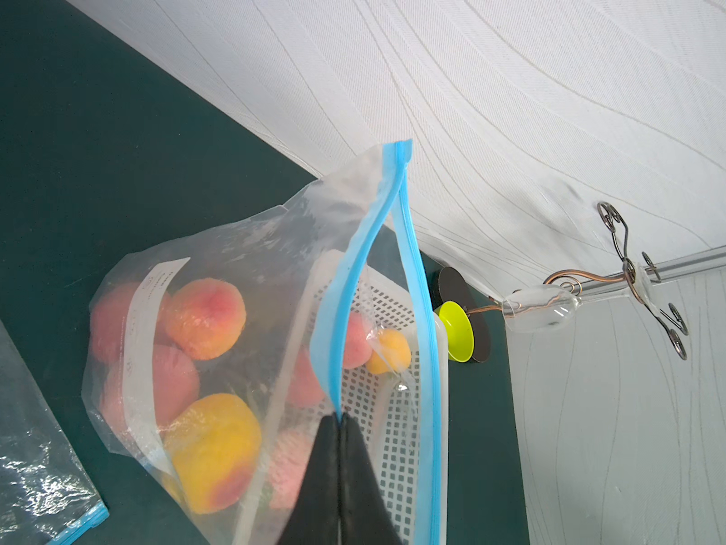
Question: What distance is there between the surface at x=505, y=73 and the surface at x=56, y=286?
Answer: 569 millimetres

Question: What distance is there between the surface at x=145, y=181 and the surface at x=257, y=66?
Answer: 216 millimetres

Question: What distance is there between the surface at x=589, y=37 and the surface at x=354, y=35?
Answer: 274 millimetres

Question: Which would the camera see as farther away: the surface at x=8, y=437 or the surface at x=589, y=37?
Answer: The surface at x=589, y=37

Question: Which one is more in the foreground, the surface at x=56, y=286 or the surface at x=145, y=181?
Answer: The surface at x=56, y=286

